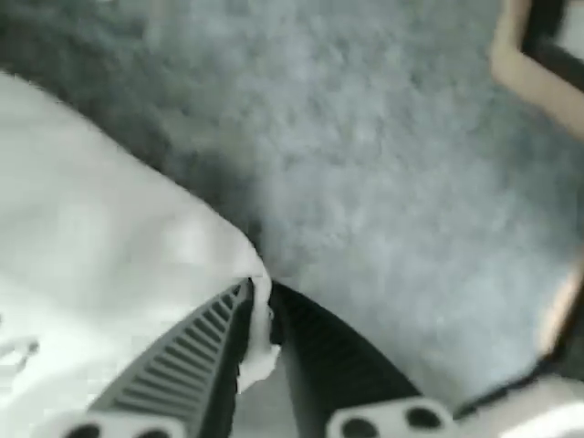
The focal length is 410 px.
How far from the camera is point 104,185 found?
3.47 inches

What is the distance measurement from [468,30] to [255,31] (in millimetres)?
44

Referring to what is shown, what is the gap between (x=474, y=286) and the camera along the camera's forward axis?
0.474ft

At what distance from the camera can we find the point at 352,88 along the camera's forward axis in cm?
8.9

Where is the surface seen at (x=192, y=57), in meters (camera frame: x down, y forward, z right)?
(-0.030, 0.078, -0.017)

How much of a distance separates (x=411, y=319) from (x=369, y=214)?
55mm

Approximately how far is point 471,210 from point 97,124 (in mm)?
101

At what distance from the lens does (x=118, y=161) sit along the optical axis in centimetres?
8.6

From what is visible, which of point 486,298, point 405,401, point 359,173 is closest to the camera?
point 405,401

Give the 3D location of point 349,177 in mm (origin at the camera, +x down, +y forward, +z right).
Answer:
(-10, 105, 17)

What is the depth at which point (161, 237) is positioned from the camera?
0.323 ft

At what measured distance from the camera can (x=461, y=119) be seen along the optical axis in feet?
0.33

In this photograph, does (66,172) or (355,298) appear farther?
(355,298)

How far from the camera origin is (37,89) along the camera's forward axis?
7.8 centimetres

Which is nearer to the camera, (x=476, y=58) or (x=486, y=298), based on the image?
(x=476, y=58)

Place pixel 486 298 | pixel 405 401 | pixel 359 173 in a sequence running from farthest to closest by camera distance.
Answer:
1. pixel 486 298
2. pixel 359 173
3. pixel 405 401

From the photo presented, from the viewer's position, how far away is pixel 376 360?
9.3cm

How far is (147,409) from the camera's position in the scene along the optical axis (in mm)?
78

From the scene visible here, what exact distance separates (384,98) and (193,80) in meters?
0.04

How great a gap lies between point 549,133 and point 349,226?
57 mm

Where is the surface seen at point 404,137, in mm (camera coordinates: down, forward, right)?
(-19, 100, 29)

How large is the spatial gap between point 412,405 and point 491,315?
94mm

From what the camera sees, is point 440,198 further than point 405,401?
Yes
